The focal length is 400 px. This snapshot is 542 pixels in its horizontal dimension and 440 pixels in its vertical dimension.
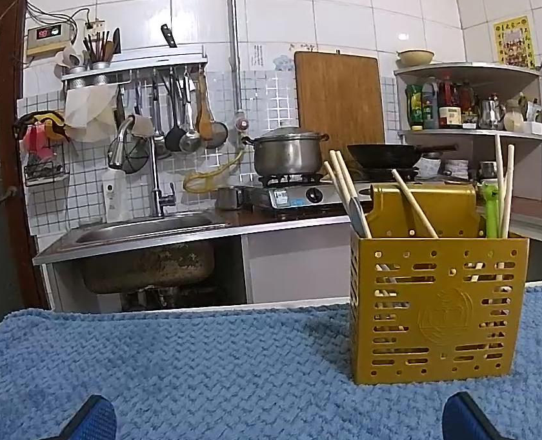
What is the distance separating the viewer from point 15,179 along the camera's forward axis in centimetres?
143.2

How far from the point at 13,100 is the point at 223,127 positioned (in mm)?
924

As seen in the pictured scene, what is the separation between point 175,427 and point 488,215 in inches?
13.15

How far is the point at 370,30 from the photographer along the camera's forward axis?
5.945ft

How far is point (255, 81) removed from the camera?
1678 millimetres

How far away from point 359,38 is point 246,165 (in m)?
0.868

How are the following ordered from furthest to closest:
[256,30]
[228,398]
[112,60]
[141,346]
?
[256,30] → [112,60] → [141,346] → [228,398]

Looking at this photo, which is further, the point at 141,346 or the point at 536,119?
the point at 536,119

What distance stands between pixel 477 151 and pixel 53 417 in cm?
222.3

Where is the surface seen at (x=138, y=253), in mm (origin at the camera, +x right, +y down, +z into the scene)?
(-388, 89, 1123)

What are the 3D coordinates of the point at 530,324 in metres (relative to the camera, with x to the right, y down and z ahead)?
(0.314, 0.113, 0.395)

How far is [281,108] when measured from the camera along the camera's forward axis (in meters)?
1.724

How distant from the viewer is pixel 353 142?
5.948 feet

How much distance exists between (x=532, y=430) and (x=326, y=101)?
1.688 m

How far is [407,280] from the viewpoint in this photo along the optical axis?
11.74 inches

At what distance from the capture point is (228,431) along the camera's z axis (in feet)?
0.858

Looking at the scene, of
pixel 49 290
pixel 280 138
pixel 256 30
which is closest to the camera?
pixel 49 290

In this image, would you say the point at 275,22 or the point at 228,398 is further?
the point at 275,22

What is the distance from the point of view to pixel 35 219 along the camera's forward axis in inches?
58.28

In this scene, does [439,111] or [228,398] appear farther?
[439,111]

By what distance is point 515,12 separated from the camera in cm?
157.1

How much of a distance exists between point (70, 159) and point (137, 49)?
1.751 ft

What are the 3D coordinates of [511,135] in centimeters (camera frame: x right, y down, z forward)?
(106.0, -42.1, 152.4)
